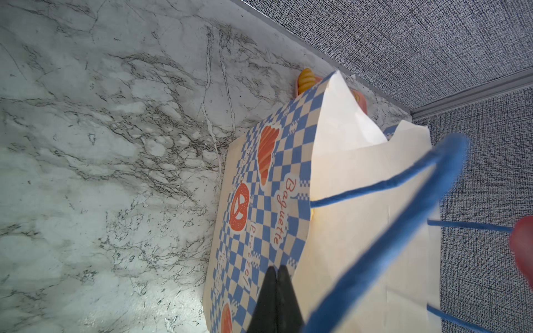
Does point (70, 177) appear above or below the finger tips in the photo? above
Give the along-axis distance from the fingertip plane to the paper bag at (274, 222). 1.9 inches
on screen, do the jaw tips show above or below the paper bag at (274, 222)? below
